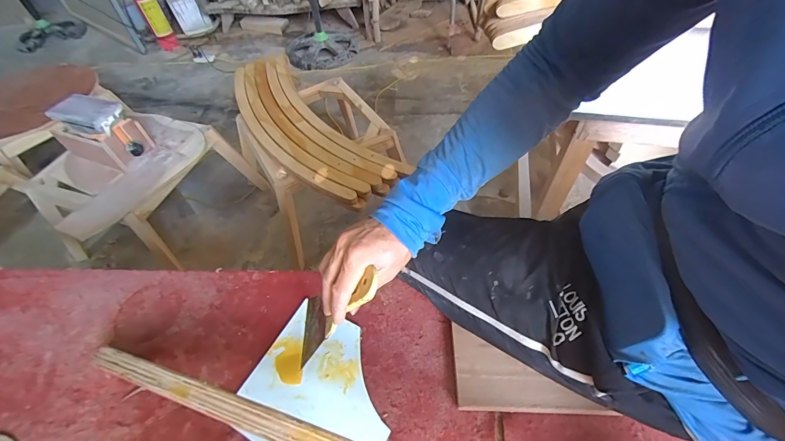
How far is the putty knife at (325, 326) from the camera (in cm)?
44.1
